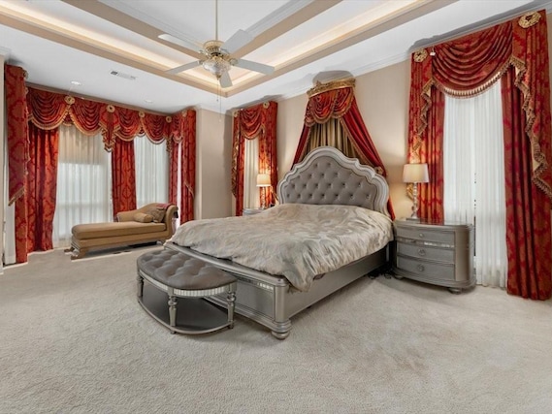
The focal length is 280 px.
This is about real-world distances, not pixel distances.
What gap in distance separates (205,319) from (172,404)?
95 cm

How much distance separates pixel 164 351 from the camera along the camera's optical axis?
1973 mm

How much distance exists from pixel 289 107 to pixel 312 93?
754mm

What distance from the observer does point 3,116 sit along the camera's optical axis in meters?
3.81

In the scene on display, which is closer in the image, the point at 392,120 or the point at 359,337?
the point at 359,337

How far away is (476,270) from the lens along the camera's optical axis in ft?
11.2

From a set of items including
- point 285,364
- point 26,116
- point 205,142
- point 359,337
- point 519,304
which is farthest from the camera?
point 205,142

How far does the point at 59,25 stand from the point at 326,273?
4.44m

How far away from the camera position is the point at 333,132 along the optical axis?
186 inches

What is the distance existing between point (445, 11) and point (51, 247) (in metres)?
6.89

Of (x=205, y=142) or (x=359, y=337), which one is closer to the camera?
(x=359, y=337)

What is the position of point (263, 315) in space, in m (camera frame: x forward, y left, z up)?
(2.28, 0.10, -0.87)

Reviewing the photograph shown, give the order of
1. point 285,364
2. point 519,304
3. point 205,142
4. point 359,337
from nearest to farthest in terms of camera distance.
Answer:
1. point 285,364
2. point 359,337
3. point 519,304
4. point 205,142

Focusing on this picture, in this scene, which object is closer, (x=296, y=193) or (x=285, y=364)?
(x=285, y=364)

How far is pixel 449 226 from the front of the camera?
3094 mm

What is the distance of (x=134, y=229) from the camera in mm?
5209

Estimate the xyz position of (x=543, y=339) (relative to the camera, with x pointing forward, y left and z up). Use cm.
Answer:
(217, -202, -100)

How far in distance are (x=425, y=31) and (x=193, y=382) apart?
166 inches

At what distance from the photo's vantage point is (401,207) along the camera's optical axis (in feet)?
13.6

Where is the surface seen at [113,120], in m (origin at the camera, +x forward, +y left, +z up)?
(5.83, 3.36, 1.79)

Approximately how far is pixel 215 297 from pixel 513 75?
389cm

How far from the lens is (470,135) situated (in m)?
3.49

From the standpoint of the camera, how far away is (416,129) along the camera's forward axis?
149 inches
